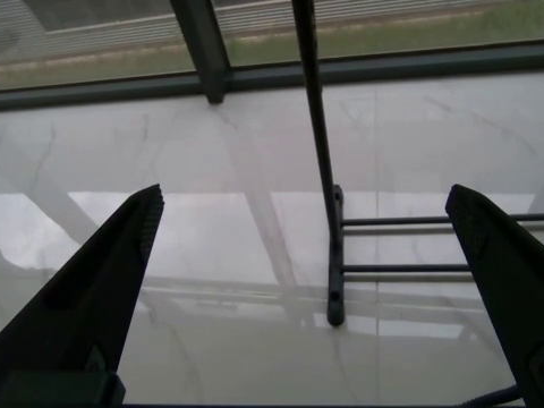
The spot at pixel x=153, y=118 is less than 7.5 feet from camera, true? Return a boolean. True
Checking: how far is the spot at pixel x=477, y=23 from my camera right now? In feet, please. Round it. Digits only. 5
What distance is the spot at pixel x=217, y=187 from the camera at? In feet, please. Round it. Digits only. 4
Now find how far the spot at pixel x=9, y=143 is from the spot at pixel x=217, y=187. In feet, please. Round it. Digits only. 4
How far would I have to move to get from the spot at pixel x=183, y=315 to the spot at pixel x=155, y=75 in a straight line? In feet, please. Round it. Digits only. 4
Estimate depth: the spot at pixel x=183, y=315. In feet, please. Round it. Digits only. 3
